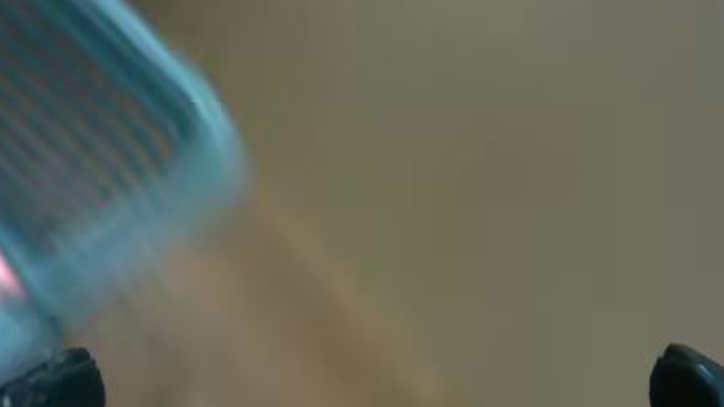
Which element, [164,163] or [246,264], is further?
[246,264]

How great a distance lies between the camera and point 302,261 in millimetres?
690

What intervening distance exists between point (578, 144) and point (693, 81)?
10.8 cm

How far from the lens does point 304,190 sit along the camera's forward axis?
69.3 cm

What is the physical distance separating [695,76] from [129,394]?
55.9cm

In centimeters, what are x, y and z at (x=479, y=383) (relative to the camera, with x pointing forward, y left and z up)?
(67.8, -14.8, -22.7)

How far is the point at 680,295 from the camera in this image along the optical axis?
507 millimetres

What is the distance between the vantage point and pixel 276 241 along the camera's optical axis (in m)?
0.686

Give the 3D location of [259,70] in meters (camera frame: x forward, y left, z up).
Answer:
(0.649, 0.123, 0.162)

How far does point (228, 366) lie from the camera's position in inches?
21.77

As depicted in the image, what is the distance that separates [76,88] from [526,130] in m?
0.387

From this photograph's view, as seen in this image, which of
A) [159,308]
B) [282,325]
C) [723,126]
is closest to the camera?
[723,126]

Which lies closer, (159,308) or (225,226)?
(159,308)

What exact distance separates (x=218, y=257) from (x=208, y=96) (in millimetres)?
313

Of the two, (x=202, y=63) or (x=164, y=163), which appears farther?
(x=202, y=63)

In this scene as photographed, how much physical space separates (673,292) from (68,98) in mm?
551

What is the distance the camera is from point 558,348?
600 mm

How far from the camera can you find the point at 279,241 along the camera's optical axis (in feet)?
2.255

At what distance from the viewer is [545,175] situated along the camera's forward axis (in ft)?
1.723

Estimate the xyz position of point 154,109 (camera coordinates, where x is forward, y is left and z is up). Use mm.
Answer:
(358, 138, 62)

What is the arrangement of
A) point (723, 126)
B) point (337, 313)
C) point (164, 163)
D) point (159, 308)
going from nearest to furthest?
point (164, 163) → point (723, 126) → point (159, 308) → point (337, 313)

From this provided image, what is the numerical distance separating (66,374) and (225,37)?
62.6 cm

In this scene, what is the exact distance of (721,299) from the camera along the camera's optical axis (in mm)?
489
